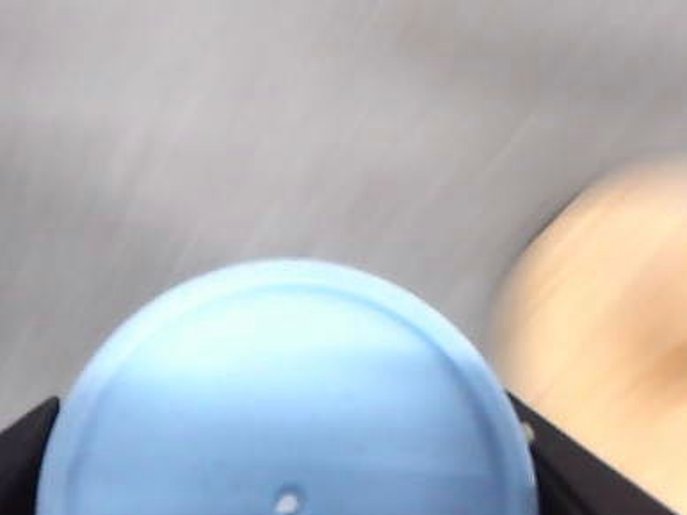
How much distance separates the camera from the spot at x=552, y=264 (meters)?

0.350 m

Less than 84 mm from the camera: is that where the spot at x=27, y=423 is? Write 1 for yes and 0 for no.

0

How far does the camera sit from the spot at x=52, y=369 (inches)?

11.2 in

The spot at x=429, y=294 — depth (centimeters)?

34.1 cm

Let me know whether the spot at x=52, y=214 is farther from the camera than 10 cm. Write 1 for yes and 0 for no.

1

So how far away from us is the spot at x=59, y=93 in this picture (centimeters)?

31.2 cm

